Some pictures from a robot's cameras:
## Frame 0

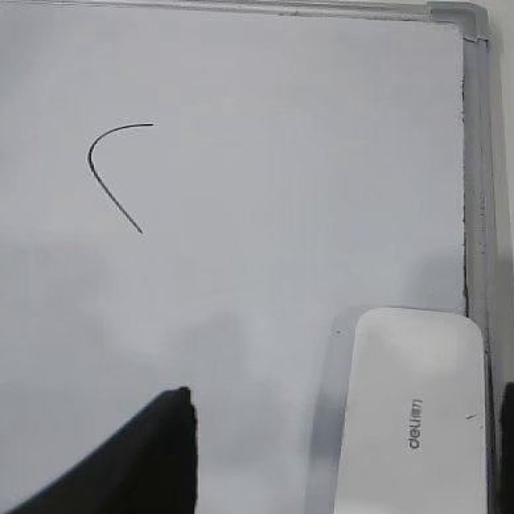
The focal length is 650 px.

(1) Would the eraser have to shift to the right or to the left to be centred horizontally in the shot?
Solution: left
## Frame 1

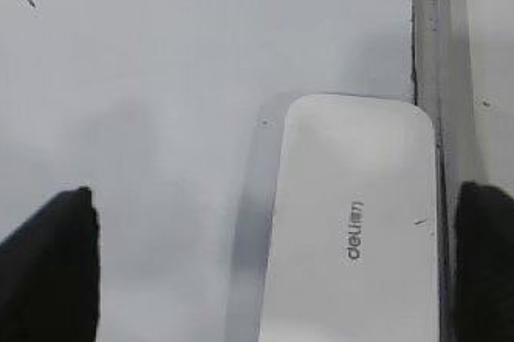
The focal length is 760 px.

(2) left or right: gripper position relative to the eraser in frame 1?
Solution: left
